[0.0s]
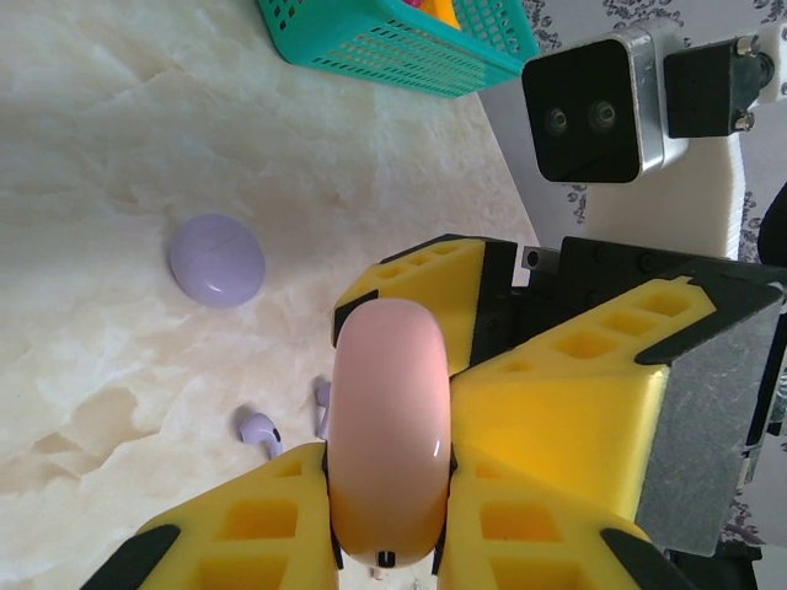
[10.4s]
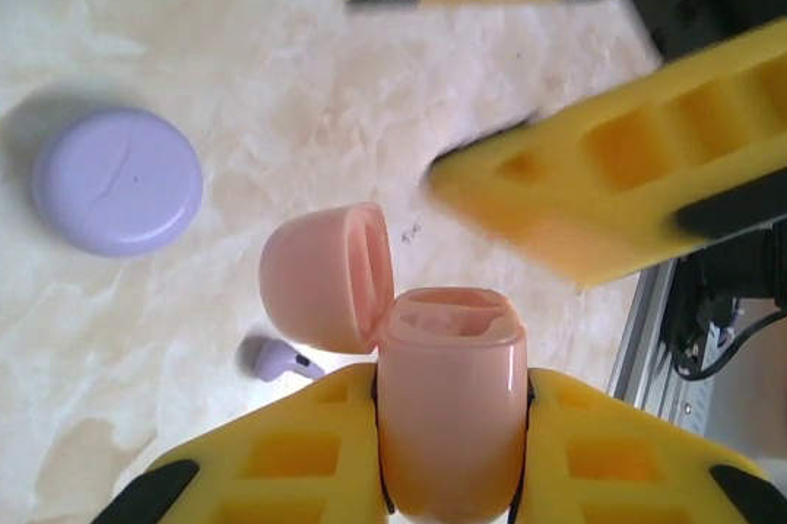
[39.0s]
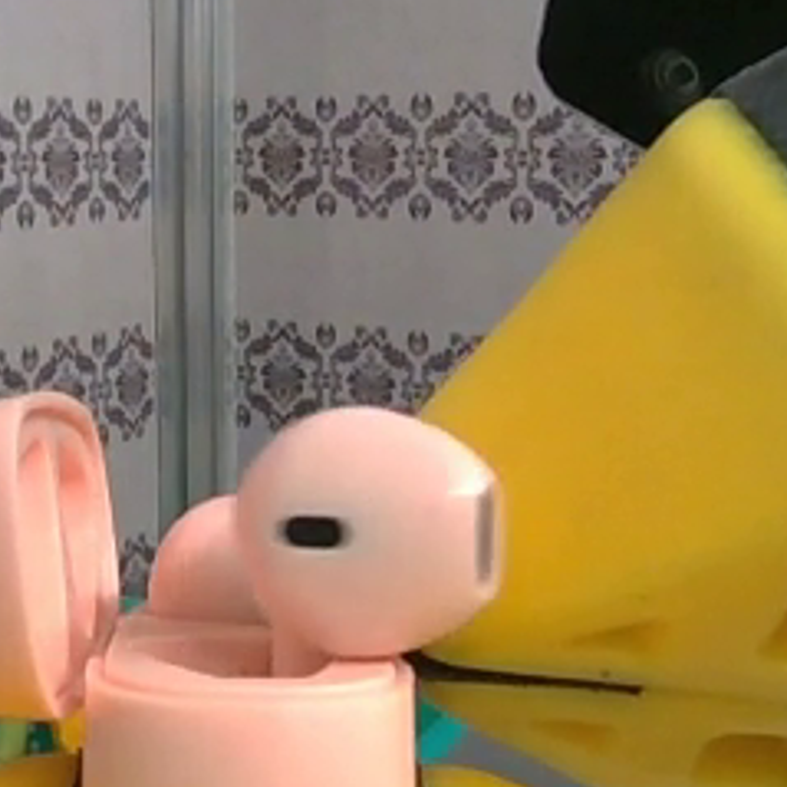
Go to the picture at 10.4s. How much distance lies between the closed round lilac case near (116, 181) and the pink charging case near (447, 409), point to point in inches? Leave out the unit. 6.0
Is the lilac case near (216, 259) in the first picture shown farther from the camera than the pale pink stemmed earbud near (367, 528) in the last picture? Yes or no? Yes
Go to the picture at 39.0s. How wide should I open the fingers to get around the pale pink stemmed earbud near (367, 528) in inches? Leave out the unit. 0.6
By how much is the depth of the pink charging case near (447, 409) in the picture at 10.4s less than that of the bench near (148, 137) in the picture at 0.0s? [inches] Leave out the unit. 7.2
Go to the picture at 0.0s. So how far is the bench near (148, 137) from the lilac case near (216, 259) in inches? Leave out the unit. 3.1
